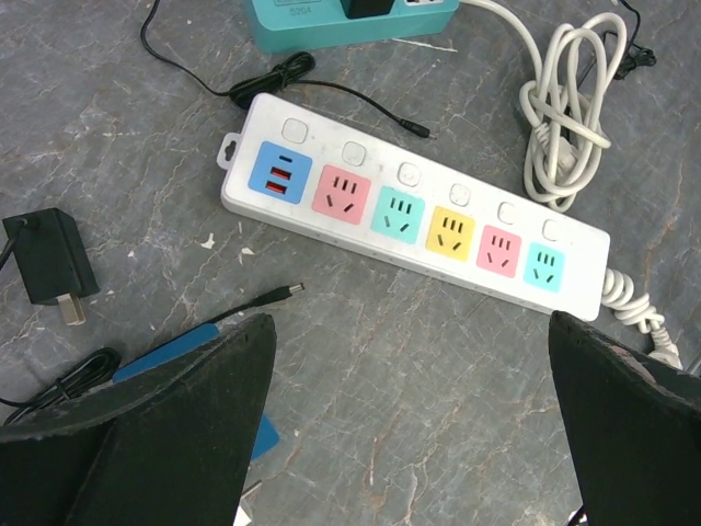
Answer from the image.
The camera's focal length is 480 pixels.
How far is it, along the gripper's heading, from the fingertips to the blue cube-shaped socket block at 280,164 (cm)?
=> 16.6cm.
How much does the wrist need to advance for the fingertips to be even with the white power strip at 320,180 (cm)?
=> 16.4cm.
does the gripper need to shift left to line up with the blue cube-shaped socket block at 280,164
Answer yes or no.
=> Yes.
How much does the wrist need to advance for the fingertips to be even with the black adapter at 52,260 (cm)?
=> 8.5cm.
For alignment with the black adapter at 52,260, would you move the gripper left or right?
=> Left.
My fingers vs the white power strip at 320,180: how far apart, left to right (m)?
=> Left by 0.061m.
